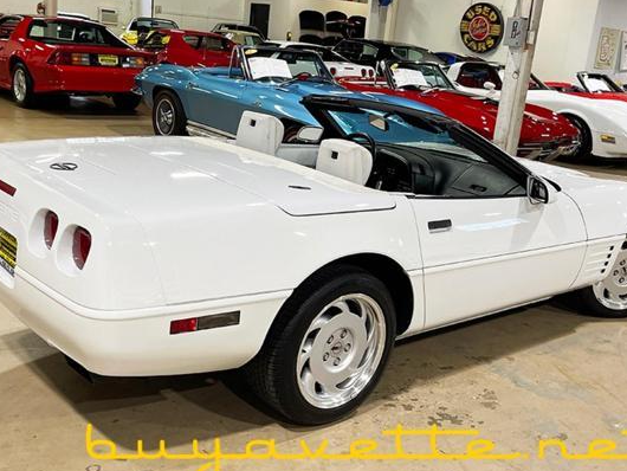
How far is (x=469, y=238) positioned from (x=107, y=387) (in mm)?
1626

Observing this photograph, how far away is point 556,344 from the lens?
3633 millimetres

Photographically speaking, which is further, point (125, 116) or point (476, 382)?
point (125, 116)

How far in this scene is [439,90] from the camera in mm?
8755

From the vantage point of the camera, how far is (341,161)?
9.44 ft

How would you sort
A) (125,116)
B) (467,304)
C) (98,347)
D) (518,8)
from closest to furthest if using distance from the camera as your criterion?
(98,347), (467,304), (518,8), (125,116)

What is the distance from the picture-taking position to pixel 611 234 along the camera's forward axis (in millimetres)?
3631

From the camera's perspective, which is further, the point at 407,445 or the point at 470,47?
the point at 470,47

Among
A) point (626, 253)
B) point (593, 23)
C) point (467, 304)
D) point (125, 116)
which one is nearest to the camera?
point (467, 304)

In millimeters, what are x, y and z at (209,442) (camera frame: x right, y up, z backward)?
(-379, -756, -2504)

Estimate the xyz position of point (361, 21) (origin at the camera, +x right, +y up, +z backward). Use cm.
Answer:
(167, 745, -2401)

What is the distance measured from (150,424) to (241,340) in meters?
0.63

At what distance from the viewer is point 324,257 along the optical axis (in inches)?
93.9

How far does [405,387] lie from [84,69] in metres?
7.82

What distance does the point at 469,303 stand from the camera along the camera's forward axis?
3.00 meters

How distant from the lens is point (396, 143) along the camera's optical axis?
3855 millimetres

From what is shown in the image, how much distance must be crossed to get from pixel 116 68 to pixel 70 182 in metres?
7.92

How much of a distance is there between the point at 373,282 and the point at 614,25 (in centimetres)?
1538

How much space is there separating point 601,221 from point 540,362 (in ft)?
2.66

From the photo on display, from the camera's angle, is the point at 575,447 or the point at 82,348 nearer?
the point at 82,348

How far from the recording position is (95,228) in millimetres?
2008

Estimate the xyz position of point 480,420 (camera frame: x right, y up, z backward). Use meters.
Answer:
(0.68, -0.76, -2.80)

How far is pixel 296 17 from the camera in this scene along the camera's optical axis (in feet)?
76.4
